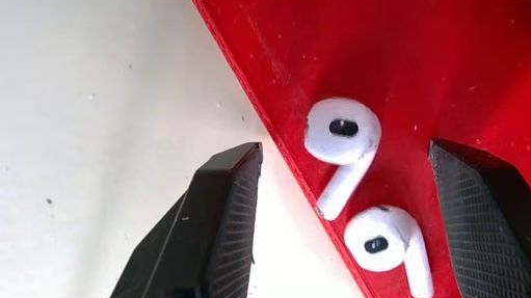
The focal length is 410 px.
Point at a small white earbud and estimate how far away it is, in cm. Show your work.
Position in the image: (385, 239)
Edge pixels: (350, 220), (429, 265)
Apparent size = √((429 - 350)² + (265 - 220)²) = 91 px
Physical size ≈ 2.6 cm
Depth = focal length · physical size / apparent size = 410 · 2.6 / 91 = 11.7 cm
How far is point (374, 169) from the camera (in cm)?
11.2
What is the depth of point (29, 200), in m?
0.12
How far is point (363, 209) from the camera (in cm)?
11.5
